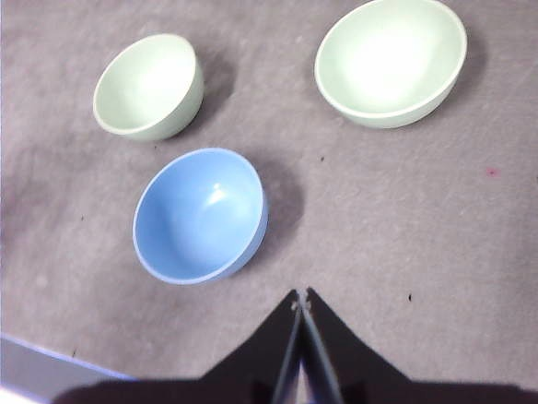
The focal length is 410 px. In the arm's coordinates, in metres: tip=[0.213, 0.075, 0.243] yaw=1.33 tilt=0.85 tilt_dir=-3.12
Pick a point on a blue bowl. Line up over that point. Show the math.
Blue bowl: at (201, 212)
Going straight down, the gripper lands at: (381, 372)
Error right in the image ≈ -0.179 m
Error up in the image ≈ 0.164 m
Image right, in the arm's axes = (cos(yaw), sin(yaw)) = (cos(1.33), sin(1.33)) = (0.238, 0.971)
Image up, in the arm's axes = (-sin(yaw), cos(yaw)) = (-0.971, 0.238)
Move = error right · image right + error up · image up = -0.179 · (0.238, 0.971) + 0.164 · (-0.971, 0.238) = (-0.202, -0.135) m
New position = tip + move = (0.213, 0.075) + (-0.202, -0.135) = (0.011, -0.060) m
Length of the move = √((-0.202)² + (-0.135)²) = 0.243 m
Lined up before the move (within 0.02 m)? 0.243 ≥ 0.02, so no
